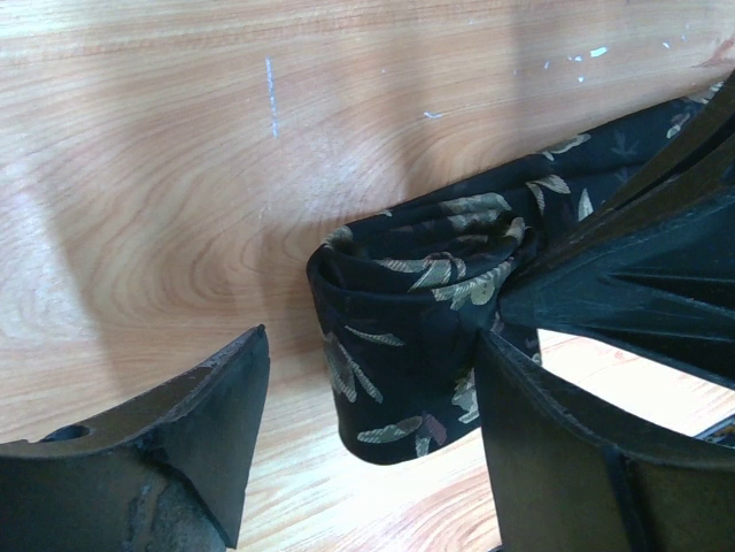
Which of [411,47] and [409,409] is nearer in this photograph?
[409,409]

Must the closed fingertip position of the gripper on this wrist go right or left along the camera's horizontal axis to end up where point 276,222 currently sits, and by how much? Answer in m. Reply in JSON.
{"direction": "left", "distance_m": 0.030}

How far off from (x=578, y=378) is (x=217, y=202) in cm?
18.0

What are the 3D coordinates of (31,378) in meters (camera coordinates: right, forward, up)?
(-0.095, 0.141, -0.029)

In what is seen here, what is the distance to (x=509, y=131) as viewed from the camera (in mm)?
186

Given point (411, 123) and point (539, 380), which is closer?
point (539, 380)

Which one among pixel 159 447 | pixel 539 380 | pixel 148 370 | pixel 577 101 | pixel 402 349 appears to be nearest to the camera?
pixel 159 447

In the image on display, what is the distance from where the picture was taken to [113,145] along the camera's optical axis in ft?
0.448

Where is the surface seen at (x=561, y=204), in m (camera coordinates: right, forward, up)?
(0.071, 0.180, 0.026)

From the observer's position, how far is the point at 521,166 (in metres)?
0.183

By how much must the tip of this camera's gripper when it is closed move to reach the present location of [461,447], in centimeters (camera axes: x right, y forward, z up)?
(3.9, 6.2, -5.5)

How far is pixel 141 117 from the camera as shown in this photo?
0.452 ft

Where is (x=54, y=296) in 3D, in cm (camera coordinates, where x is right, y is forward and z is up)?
(-8.7, 13.9, -0.6)

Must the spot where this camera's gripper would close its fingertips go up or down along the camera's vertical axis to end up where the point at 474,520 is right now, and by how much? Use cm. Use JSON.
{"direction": "down", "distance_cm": 9.3}

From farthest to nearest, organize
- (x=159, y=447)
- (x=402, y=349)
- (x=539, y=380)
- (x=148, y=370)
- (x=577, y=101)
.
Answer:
(x=577, y=101) → (x=148, y=370) → (x=402, y=349) → (x=539, y=380) → (x=159, y=447)

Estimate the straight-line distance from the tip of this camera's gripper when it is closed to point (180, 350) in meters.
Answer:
0.060

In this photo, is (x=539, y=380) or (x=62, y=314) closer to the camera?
(x=539, y=380)

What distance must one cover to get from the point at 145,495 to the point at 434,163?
5.51 inches

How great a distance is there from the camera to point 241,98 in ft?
0.481

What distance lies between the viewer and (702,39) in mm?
214

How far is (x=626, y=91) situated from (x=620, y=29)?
2.4 centimetres

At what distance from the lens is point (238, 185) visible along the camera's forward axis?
0.498ft

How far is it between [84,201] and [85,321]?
0.034m

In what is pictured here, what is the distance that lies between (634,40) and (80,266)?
21.9cm

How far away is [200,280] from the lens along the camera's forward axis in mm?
153

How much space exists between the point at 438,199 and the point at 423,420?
3.01 inches

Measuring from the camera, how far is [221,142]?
147mm
